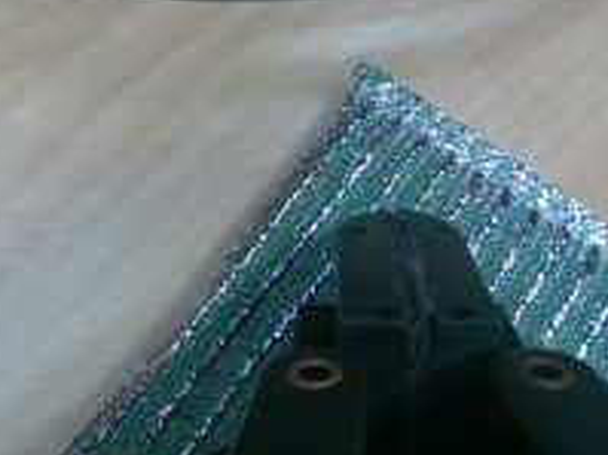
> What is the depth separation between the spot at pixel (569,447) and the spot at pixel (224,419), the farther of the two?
The spot at pixel (224,419) is farther by 3.5 cm.
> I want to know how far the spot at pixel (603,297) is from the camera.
I'd estimate 11.3 cm.
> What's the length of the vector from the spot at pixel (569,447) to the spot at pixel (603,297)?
Straight line: 6.0 cm.
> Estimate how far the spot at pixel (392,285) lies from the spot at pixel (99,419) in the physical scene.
~5.9 cm
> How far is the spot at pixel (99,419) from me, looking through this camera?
About 11.4 cm from the camera.
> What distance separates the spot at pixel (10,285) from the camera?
It's about 12.3 cm away.
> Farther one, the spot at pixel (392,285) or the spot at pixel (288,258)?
It's the spot at pixel (288,258).
